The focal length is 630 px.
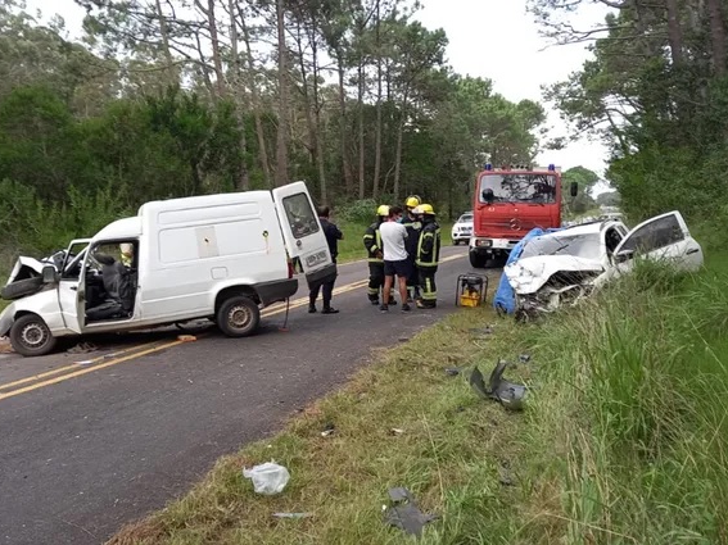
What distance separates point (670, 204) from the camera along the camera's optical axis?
1548 cm

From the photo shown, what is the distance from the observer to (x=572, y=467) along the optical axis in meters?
3.06

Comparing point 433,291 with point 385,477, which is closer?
point 385,477

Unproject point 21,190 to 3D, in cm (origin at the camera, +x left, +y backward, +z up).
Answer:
(939, -1701, 225)

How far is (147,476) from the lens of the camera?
4284mm

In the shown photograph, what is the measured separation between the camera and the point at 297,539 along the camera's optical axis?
10.9 ft

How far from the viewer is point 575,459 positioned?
10.5 ft

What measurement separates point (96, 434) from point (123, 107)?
2002 cm

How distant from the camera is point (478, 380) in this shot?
5329mm

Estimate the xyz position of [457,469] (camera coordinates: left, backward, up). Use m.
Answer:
(-0.59, -3.93, -1.24)

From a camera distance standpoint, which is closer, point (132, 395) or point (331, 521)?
point (331, 521)

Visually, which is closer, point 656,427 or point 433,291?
point 656,427

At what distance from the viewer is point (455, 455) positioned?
413 centimetres

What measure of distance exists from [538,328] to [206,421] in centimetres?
400

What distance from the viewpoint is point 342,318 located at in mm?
10050

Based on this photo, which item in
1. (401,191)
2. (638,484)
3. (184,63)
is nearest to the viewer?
(638,484)

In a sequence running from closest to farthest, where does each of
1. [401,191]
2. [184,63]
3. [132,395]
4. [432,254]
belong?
1. [132,395]
2. [432,254]
3. [184,63]
4. [401,191]

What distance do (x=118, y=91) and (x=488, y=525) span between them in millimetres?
48007

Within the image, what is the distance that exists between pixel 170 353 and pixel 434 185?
3914 centimetres

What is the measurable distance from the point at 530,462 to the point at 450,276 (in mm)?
11579

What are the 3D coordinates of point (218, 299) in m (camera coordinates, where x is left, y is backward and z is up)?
(2.06, -8.84, -0.38)

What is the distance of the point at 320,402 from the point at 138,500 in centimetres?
201

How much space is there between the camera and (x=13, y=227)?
54.2ft
